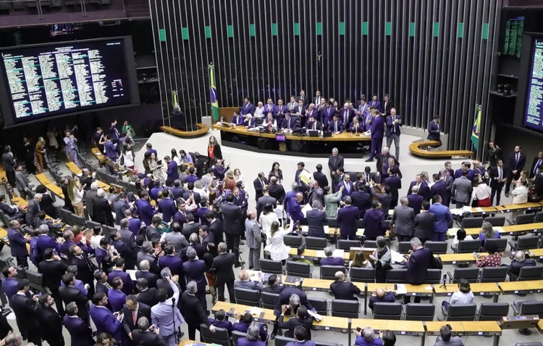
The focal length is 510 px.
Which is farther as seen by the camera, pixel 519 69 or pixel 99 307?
pixel 519 69

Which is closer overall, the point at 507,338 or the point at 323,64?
the point at 507,338

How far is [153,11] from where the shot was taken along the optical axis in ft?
58.2

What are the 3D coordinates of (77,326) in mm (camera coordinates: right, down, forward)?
(-2447, 1932, 6461)

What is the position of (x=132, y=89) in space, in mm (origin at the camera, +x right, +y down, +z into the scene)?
(-4576, -2748, 16938)

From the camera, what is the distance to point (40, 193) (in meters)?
10.4

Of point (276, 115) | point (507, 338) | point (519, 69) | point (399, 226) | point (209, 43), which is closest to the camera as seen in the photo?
point (507, 338)

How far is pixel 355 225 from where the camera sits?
379 inches

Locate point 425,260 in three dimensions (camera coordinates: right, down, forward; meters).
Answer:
(2.35, 1.33, 7.84)

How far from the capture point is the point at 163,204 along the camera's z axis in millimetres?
9641

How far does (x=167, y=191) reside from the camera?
991cm

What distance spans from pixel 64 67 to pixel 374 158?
31.1 ft

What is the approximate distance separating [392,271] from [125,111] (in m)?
14.0

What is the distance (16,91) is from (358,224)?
10.3 metres

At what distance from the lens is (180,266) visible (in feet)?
25.1

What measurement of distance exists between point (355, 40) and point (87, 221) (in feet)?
36.5

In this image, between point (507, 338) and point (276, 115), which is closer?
point (507, 338)

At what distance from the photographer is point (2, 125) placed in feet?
47.8

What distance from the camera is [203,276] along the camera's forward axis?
776 cm

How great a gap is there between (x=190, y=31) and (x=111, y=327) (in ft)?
45.2

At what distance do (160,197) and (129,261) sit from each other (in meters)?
1.72

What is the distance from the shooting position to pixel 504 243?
9023 mm

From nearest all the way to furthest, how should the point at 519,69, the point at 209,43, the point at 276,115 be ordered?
the point at 519,69
the point at 276,115
the point at 209,43
